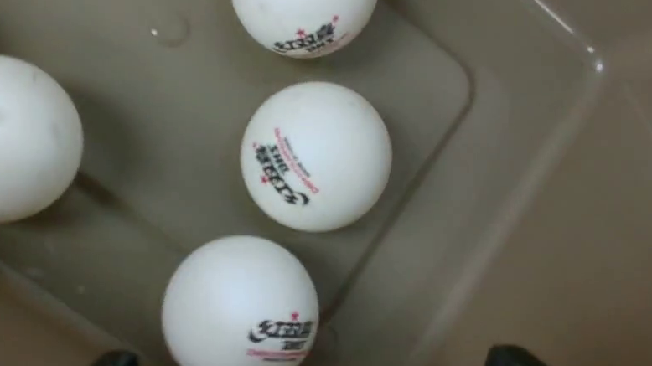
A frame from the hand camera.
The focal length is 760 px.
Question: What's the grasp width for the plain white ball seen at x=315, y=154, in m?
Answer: 0.037

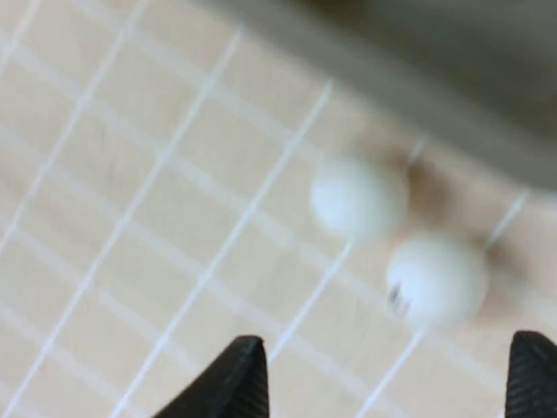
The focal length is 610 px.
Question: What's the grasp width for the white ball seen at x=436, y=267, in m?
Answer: 0.038

